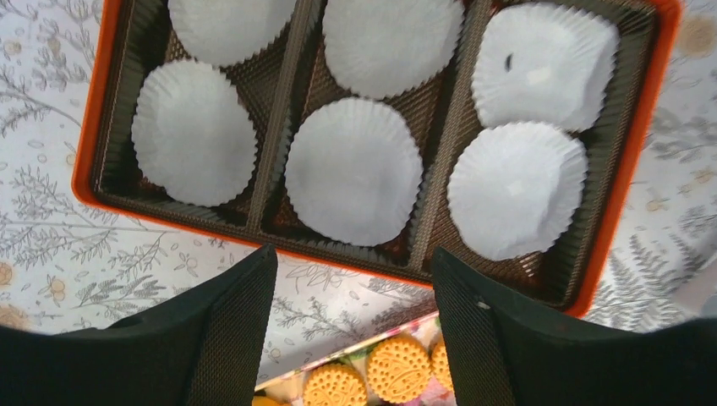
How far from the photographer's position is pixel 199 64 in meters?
0.254

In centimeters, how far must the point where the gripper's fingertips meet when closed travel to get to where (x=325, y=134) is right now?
13.3

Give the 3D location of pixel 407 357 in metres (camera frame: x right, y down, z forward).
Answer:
(0.035, 0.110, 0.266)

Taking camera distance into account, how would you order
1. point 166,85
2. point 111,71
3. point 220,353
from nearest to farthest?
point 220,353 → point 111,71 → point 166,85

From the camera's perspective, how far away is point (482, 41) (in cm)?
26.0

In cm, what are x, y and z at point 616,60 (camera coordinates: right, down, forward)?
(16.8, -9.6, 23.6)

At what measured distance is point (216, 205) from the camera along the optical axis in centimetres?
26.3

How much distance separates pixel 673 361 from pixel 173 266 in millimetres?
295

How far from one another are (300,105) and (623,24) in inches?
8.53

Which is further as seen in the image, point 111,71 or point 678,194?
point 678,194

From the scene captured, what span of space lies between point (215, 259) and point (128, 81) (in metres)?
0.133

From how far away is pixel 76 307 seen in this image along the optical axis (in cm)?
27.8

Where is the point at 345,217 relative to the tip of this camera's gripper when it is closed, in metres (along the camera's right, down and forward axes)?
(-0.009, -0.011, 0.109)

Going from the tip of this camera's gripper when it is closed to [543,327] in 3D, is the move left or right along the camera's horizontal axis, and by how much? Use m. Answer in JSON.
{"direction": "right", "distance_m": 0.038}

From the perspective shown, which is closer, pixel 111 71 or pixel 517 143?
pixel 111 71

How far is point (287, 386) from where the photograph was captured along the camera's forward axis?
0.911ft

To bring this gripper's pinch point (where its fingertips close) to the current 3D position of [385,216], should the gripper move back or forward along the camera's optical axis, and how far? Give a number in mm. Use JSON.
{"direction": "forward", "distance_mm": 111}

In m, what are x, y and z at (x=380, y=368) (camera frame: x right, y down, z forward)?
(0.015, 0.119, 0.266)

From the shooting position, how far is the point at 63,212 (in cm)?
27.1

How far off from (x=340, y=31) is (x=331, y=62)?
0.023 metres

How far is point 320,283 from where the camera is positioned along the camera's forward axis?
276mm

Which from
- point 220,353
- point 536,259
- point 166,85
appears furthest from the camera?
point 536,259

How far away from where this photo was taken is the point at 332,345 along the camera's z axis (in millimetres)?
279

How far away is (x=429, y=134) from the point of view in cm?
26.4

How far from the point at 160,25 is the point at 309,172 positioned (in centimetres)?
14.1

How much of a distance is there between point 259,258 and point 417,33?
20.9 centimetres
